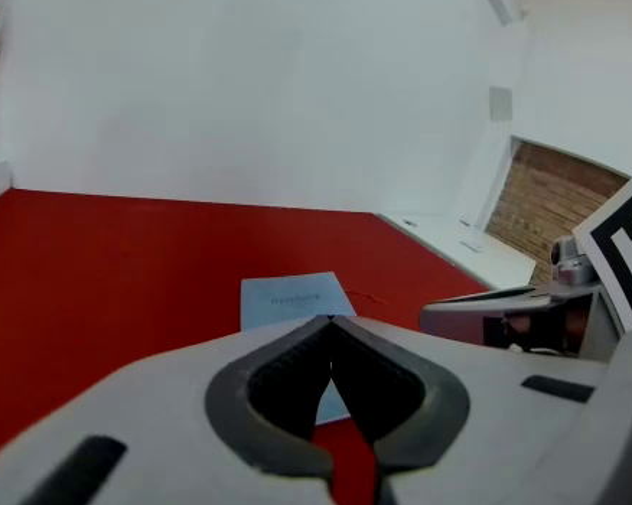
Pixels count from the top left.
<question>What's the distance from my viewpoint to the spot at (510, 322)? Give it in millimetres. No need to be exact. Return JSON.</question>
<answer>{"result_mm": 103}</answer>
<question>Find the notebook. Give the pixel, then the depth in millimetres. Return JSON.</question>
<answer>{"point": [292, 299], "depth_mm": 314}</answer>
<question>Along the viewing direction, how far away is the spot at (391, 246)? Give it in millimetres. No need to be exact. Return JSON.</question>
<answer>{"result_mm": 629}</answer>
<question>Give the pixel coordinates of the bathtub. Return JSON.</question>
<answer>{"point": null}</answer>
